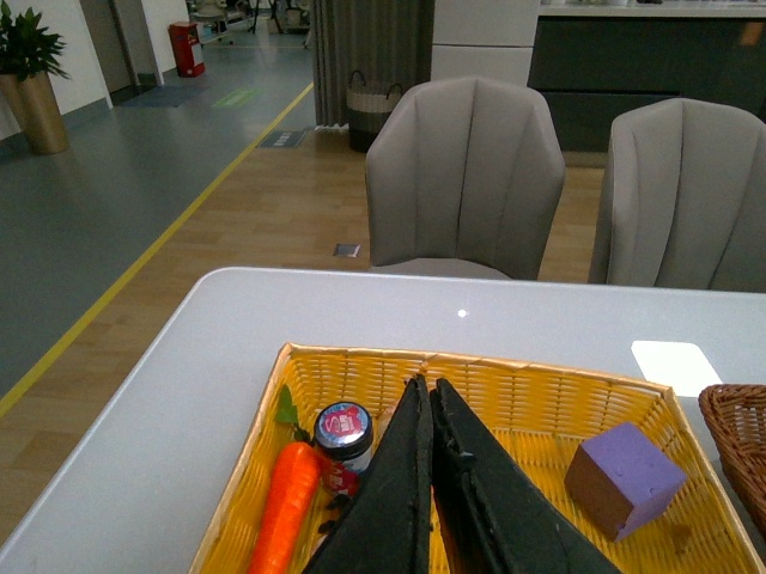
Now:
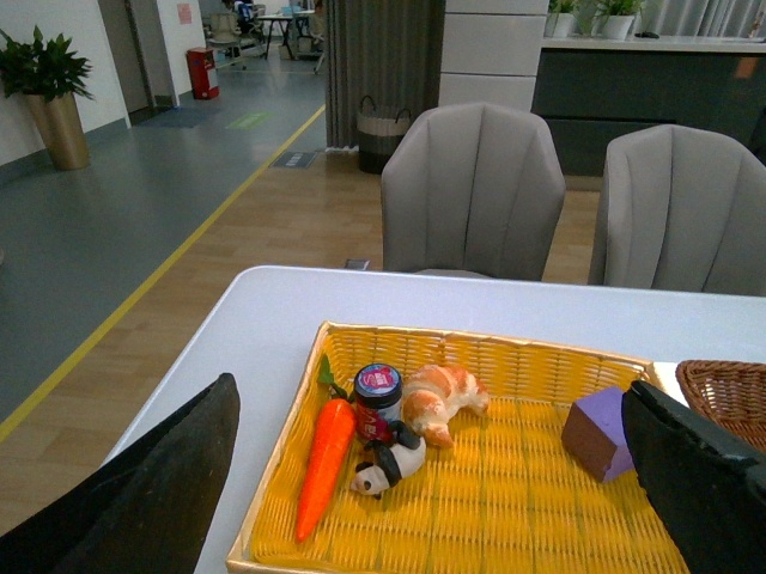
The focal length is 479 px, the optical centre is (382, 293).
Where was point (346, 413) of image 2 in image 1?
[307, 461]
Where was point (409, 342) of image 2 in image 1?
[386, 366]
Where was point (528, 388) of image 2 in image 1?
[525, 416]
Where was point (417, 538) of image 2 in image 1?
out of view
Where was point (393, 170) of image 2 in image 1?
[377, 153]
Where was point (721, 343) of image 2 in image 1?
[744, 352]
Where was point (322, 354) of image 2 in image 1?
[281, 385]
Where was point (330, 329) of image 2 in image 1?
[293, 352]
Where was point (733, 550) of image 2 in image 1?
on the gripper
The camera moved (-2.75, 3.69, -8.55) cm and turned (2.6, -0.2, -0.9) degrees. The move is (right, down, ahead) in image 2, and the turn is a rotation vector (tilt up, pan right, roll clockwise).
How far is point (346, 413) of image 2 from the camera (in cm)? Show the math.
In image 1: (307, 461)
Lens distortion: small
Corrected for the turn = (307, 461) rotated by (-2.6, 0.2, 0.9) degrees = (305, 485)
Disparity in y = 485 - 413 = 72 px
Pixels from centre = 485 - 293 = 192 px
Depth = (focal length * move down - pixels from centre * move ahead) / disparity = (479 * 3.69 - 192 * (-8.55)) / 72 = (1767.51 - (-1641.6)) / 72 = 3409.11 / 72 = 47.3 cm
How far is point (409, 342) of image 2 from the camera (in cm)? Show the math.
In image 1: (386, 366)
Lens distortion: small
Corrected for the turn = (386, 366) rotated by (-2.6, 0.2, 0.9) degrees = (386, 388)
Disparity in y = 388 - 342 = 46 px
Pixels from centre = 388 - 293 = 95 px
Depth = (focal length * move down - pixels from centre * move ahead) / disparity = (479 * 3.69 - 95 * (-8.55)) / 46 = (1767.51 - (-812.25)) / 46 = 2579.76 / 46 = 56.1 cm
